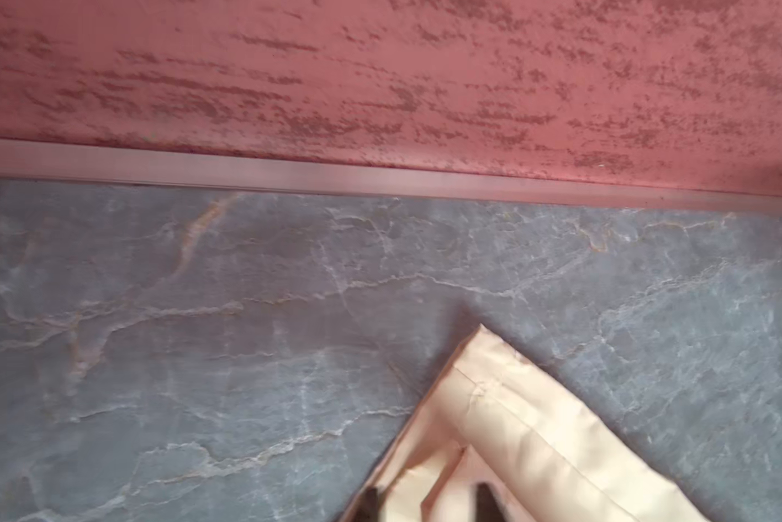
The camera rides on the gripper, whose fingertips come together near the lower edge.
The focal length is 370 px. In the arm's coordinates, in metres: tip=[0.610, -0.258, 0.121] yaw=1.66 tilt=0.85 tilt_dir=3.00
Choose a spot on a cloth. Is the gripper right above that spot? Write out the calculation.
Cloth: at (509, 423)
Where the gripper would land: (373, 476)
Offset right in the image ≈ 0.070 m
Offset up in the image ≈ 0.023 m
Image right, in the arm's axes = (cos(yaw), sin(yaw)) = (cos(1.66), sin(1.66)) = (-0.089, 0.996)
Image up, in the arm's axes = (-sin(yaw), cos(yaw)) = (-0.996, -0.089)
Move = offset right * image right + offset up * image up = 0.070 * (-0.089, 0.996) + 0.023 * (-0.996, -0.089) = (-0.029, 0.068) m
Target = tip + move = (0.610, -0.258) + (-0.029, 0.068) = (0.581, -0.190) m
Length of the move = sqrt((-0.029)^2 + 0.068^2) = 0.074 m
Lined up (within 0.02 m)? 0.074 >= 0.02, so no
